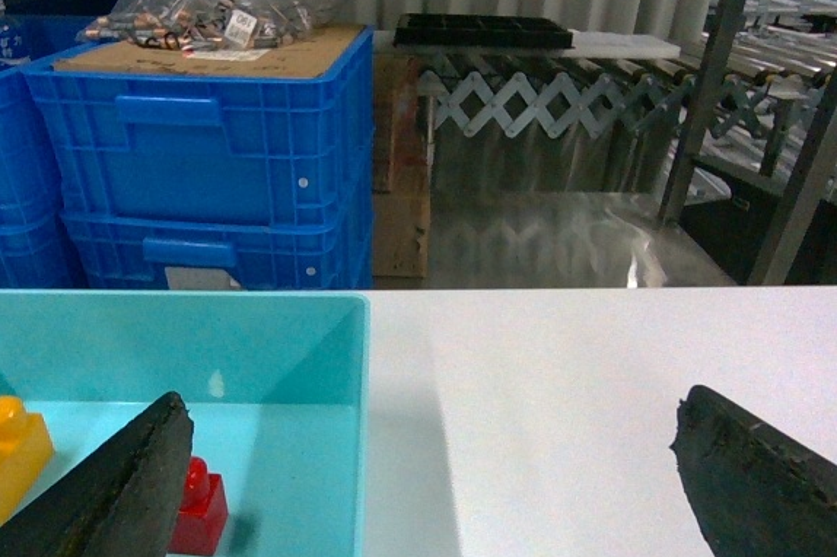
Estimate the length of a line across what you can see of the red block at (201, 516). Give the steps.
Real span ≈ 4.8 cm
Edges: (193, 554), (212, 473)
Span in the image = √((212 - 193)² + (554 - 473)²) = 83 px
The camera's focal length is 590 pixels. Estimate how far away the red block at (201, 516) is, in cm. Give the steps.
Depth = focal length × real span / span in the image = 590 × 4.8 / 83 = 34.1 cm
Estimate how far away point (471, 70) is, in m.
1.465
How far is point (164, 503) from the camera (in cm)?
9.1
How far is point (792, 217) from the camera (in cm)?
98.1
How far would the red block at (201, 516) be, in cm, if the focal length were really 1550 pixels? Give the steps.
Depth = focal length × real span / span in the image = 1550 × 4.8 / 83 = 89.6 cm
